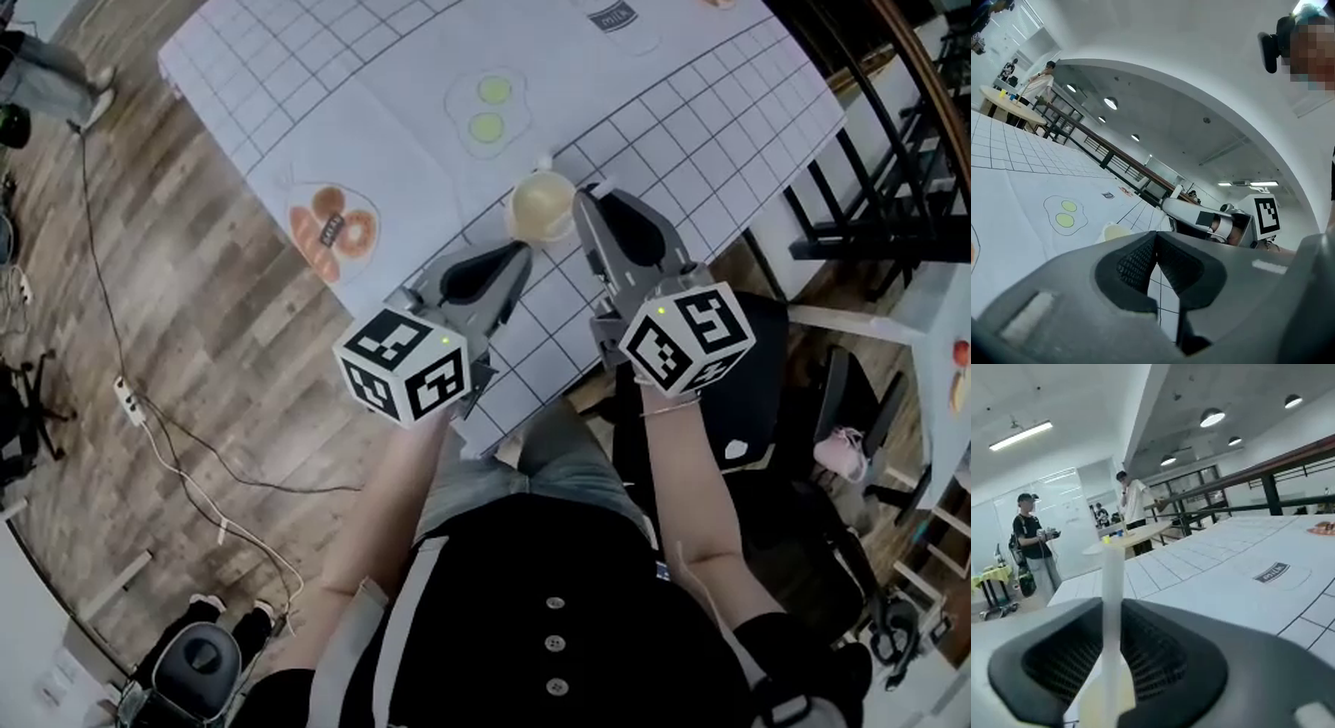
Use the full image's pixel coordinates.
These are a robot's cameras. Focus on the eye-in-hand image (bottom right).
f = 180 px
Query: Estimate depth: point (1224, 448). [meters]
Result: 6.00 m
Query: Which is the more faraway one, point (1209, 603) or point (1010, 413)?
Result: point (1010, 413)
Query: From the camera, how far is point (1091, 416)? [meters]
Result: 3.36 m
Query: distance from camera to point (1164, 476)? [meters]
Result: 6.00 m
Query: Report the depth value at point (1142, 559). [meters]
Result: 0.85 m
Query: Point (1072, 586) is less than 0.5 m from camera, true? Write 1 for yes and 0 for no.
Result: 0
